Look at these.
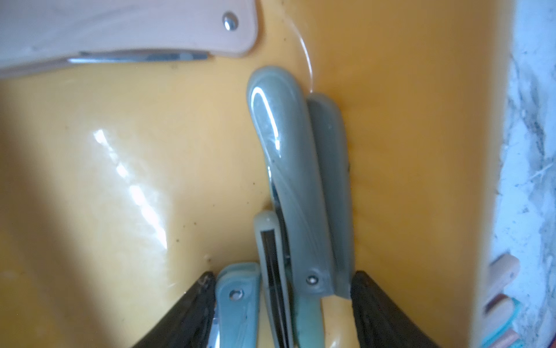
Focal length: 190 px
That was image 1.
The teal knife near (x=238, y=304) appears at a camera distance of 8.9 centimetres.
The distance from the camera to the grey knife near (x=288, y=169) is 7.5 centimetres.
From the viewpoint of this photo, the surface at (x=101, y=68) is 7.0 centimetres away.
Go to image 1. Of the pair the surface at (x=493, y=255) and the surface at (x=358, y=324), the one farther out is the surface at (x=493, y=255).
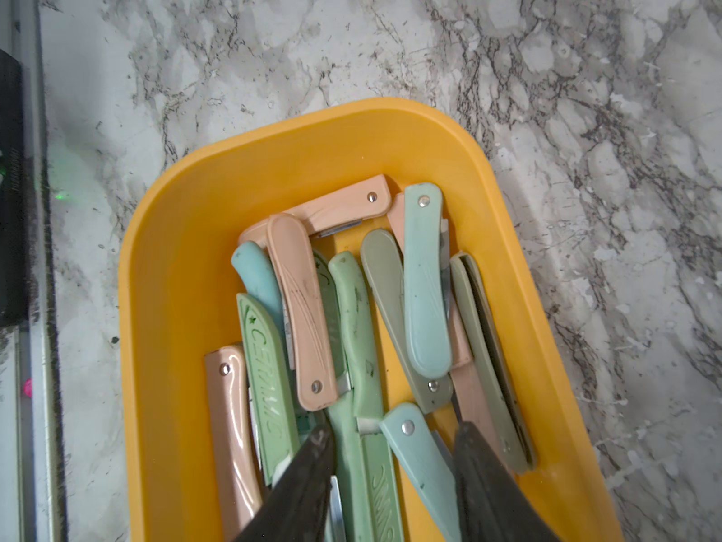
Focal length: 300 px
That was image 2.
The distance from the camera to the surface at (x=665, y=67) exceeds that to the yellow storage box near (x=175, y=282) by 2.9 centimetres.
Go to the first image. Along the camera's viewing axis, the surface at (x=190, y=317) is 7.1 centimetres out.
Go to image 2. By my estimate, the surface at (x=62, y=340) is 20.8 centimetres from the camera.
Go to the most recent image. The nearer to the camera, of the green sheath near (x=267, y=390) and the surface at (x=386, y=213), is the green sheath near (x=267, y=390).
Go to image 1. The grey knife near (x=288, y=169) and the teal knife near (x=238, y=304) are 6.3 centimetres apart.
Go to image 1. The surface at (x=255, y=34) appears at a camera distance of 8.1 centimetres.
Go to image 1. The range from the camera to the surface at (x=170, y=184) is 8.5 centimetres.
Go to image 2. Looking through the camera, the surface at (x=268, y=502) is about 6.7 centimetres away.
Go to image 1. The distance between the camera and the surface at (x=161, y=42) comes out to 7.4 centimetres.
